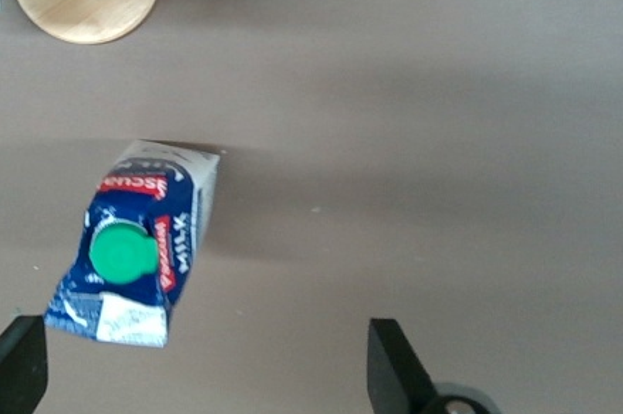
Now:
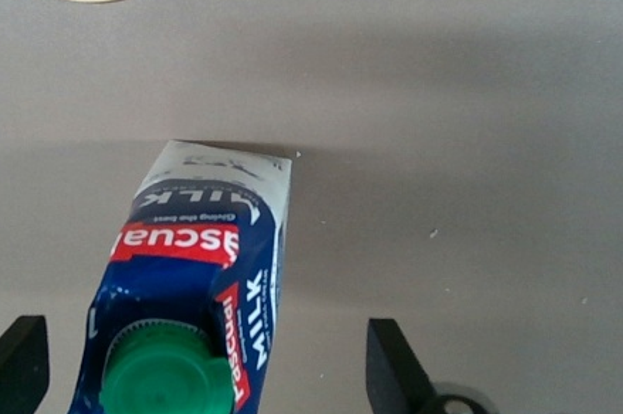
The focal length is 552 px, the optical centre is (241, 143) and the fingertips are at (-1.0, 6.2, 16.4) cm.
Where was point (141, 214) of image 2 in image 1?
[114, 171]
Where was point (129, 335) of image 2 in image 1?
[106, 226]
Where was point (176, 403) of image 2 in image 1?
[128, 261]
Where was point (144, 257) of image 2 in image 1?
[114, 190]
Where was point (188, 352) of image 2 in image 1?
[136, 234]
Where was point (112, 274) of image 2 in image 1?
[98, 197]
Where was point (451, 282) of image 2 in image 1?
[329, 244]
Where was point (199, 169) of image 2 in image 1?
[151, 153]
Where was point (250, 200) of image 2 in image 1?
[177, 169]
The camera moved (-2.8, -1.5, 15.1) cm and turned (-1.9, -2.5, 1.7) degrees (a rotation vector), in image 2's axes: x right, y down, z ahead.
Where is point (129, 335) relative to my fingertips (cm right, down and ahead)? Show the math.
Same point in image 1: (106, 226)
Lens distortion: small
Without the rotation = (106, 226) rotated by (1.9, 2.5, -1.7) degrees = (134, 210)
Disparity in y = 210 - 335 = -125 px
Pixels from centre = 210 - 143 = 67 px
Depth = (focal length * move down - pixels from centre * move ahead) / disparity = (552 * (-1.5) - 67 * 15.1) / (-125) = (-828 - 1011.7) / (-125) = -1839.7 / (-125) = 14.7 cm
Right of the camera = (x - centre x) * depth / focal length = (129 - 241) * 14.7 / 552 = -3.0 cm
Down from the camera = (y - centre y) * depth / focal length = (335 - 143) * 14.7 / 552 = 5.1 cm
Offset = (right, down, depth) - fingertips = (-3.0, 5.1, 14.7) - (-1.0, 6.2, 16.4) = (-2.0, -1.1, -1.7) cm
If I closed now, would that point be between the fingertips? maybe
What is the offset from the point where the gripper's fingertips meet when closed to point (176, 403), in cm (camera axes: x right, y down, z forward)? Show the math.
Same point in image 1: (128, 261)
Lens distortion: small
Without the rotation = (128, 261) rotated by (1.9, 2.5, -1.7) degrees = (157, 244)
Disparity in y = 244 - 403 = -159 px
Pixels from centre = 244 - 143 = 101 px
Depth = (focal length * move down - pixels from centre * move ahead) / disparity = (552 * (-1.5) - 101 * 15.1) / (-159) = (-828 - 1525.1) / (-159) = -2353.1 / (-159) = 14.8 cm
Right of the camera = (x - centre x) * depth / focal length = (176 - 241) * 14.8 / 552 = -1.7 cm
Down from the camera = (y - centre y) * depth / focal length = (403 - 143) * 14.8 / 552 = 7.0 cm
Offset = (right, down, depth) - fingertips = (-1.7, 7.0, 14.8) - (-1.0, 6.2, 16.4) = (-0.7, 0.8, -1.6) cm
If I closed now, would that point be between the fingertips? yes
